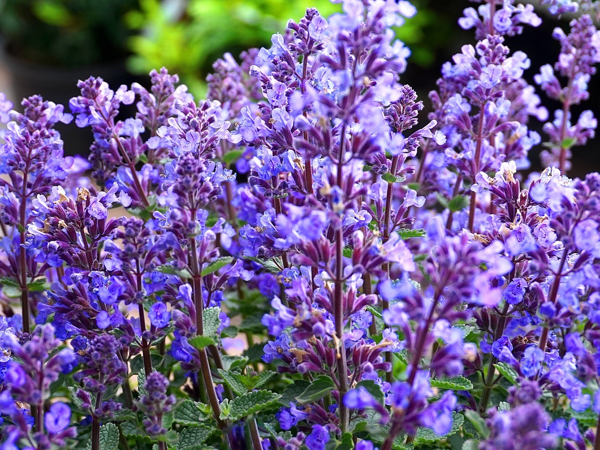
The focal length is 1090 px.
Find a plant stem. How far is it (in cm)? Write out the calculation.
Location: (388, 263)
Edges: (388, 380), (396, 155)
Apparent span = √((396 - 388)² + (380 - 155)²) = 225 px
Real span ≈ 11.1 cm
Distance from the camera = focal length × real span / apparent span = 1090 × 11.1 / 225 = 53.8 cm
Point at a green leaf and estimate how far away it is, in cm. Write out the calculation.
Location: (251, 403)
Edges: (228, 411), (279, 394)
Apparent span = √((279 - 228)² + (411 - 394)²) = 54 px
Real span ≈ 2.4 cm
Distance from the camera = focal length × real span / apparent span = 1090 × 2.4 / 54 = 48.4 cm
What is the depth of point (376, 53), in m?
0.445
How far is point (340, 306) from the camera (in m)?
0.455
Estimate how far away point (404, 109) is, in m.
0.526
